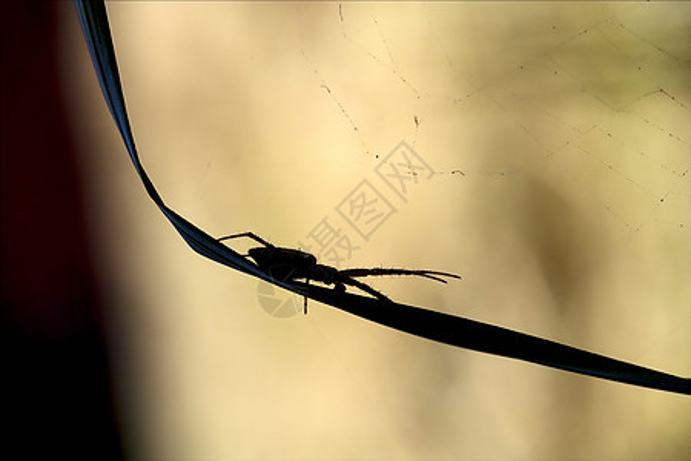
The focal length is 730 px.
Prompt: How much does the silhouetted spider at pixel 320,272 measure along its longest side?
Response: A ruler laid along the silhouetted spider at pixel 320,272 would read about 2.9 cm.

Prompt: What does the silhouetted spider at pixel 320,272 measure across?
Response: For the silhouetted spider at pixel 320,272, the width is 0.7 cm.

